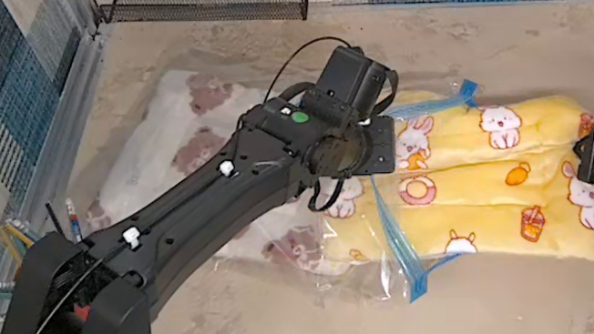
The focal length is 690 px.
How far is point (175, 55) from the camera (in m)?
1.160
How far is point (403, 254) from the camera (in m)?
0.816
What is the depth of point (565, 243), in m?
0.868
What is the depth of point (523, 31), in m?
1.195
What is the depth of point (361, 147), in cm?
73.3
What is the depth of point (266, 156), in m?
0.573
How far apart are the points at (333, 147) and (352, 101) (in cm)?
6.5
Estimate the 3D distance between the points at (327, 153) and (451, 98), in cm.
36.3
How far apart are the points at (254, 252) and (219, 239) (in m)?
0.400
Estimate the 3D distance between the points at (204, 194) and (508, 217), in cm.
47.0
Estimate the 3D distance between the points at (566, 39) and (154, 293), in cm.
88.4
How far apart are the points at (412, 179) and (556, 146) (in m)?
0.194
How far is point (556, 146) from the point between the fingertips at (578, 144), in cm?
3.0
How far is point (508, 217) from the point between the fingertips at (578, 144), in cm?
13.3
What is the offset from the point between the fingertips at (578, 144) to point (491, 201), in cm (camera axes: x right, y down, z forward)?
-11.5, 7.3, -1.2
